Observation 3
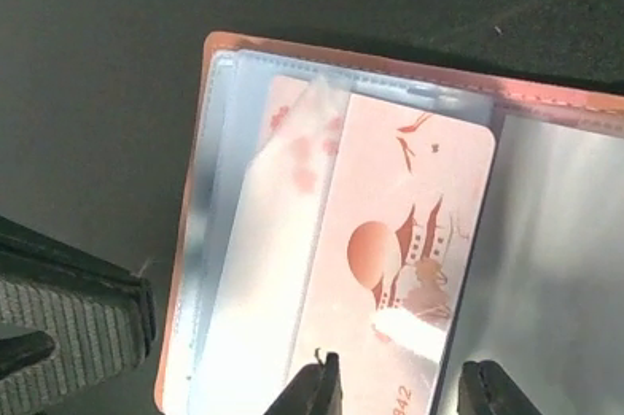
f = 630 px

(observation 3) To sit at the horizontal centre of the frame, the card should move left.
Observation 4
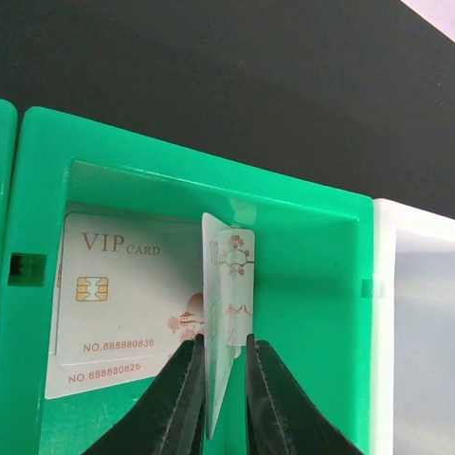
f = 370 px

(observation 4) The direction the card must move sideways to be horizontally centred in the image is right.
